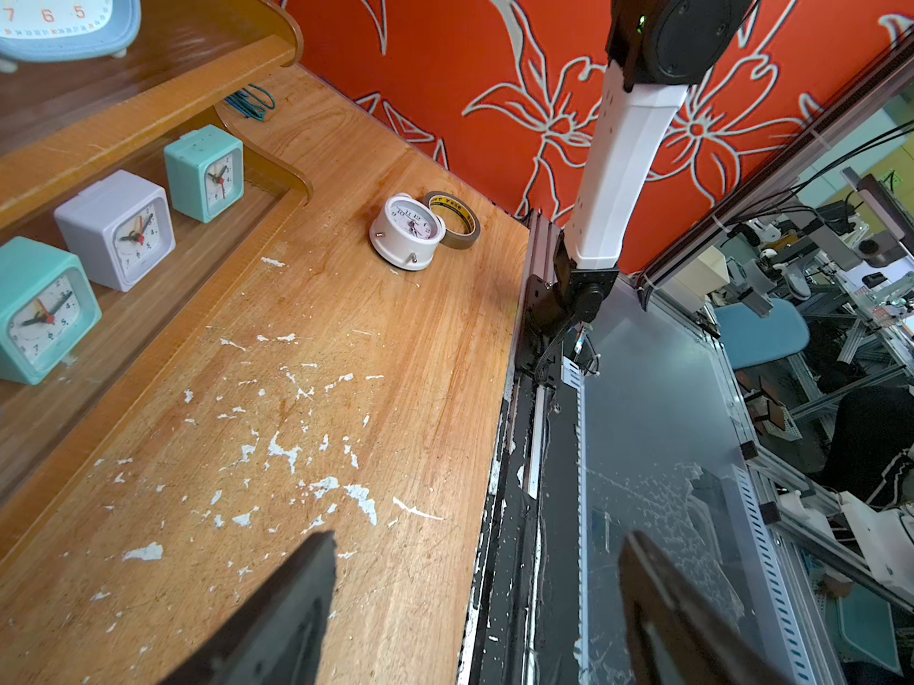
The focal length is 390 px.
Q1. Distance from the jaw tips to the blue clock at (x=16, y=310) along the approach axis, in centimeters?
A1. Along the tool axis, the blue clock at (x=16, y=310) sits beyond the tool tip by 13 centimeters.

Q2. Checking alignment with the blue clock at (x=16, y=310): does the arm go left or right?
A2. To reach the blue clock at (x=16, y=310), the hand has to go left.

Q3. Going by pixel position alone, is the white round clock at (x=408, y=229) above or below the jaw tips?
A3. In the picture, the white round clock at (x=408, y=229) is above the jaw tips.

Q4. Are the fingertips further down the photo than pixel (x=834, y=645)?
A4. No.

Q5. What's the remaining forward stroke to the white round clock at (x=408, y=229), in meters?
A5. Along where the gripper points, the separation between its tips and the white round clock at (x=408, y=229) is 0.42 meters.

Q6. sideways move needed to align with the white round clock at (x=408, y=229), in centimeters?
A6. The lateral shift required before the jaws line up with the white round clock at (x=408, y=229) is 8 centimeters to the left.

